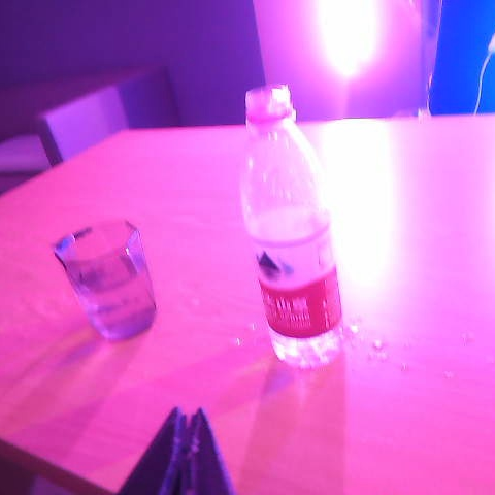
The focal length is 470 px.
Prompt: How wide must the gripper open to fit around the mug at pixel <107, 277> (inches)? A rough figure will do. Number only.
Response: 3

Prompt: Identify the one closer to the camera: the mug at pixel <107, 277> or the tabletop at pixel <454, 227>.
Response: mug

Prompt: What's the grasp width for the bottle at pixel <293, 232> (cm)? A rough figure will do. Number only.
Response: 6

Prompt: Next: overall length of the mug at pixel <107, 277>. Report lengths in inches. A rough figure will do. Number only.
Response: 5

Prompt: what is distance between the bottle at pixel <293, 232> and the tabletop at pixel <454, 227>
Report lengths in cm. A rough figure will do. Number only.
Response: 29

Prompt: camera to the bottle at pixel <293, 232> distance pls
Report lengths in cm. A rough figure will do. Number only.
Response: 34

